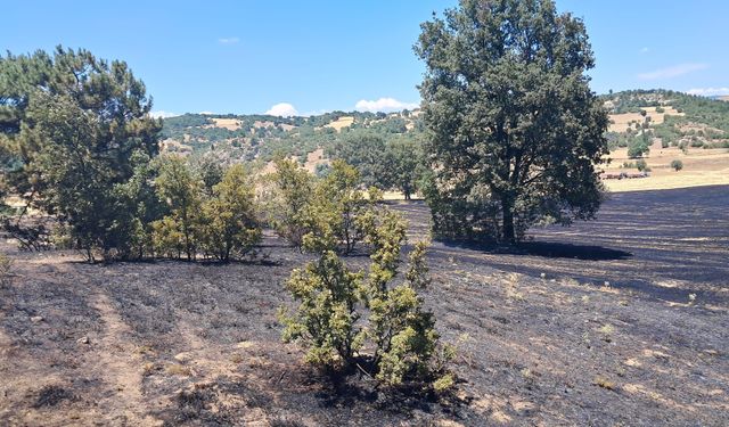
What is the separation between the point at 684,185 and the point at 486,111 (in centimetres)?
5750

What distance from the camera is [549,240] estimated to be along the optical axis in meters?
42.4

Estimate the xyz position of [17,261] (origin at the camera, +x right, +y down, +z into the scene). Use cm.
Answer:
(-1793, 247, 2616)

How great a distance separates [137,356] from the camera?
13.7 metres

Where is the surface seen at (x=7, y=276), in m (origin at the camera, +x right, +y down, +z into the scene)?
(-14.86, 2.61, 21.05)

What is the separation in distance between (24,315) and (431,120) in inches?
1150

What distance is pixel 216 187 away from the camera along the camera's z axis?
25797mm

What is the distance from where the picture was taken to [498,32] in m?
38.0

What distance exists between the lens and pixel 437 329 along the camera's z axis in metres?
17.6

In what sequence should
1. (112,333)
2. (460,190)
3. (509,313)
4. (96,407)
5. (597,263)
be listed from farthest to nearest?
(460,190) > (597,263) > (509,313) > (112,333) > (96,407)

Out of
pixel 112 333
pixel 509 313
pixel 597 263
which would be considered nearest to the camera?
pixel 112 333

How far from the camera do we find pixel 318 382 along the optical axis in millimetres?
12711

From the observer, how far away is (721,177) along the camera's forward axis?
79.7 meters

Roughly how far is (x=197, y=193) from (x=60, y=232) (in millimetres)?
7123

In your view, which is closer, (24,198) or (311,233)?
(311,233)

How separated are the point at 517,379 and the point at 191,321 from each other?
10604mm

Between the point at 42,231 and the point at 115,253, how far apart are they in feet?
42.8

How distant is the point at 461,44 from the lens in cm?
3778

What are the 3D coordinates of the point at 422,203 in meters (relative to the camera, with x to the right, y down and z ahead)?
(8.96, -1.60, 78.75)

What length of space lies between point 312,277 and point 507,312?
37.7 ft

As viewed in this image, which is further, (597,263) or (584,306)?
(597,263)

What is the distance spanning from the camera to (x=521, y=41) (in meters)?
38.1

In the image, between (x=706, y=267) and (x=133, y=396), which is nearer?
(x=133, y=396)
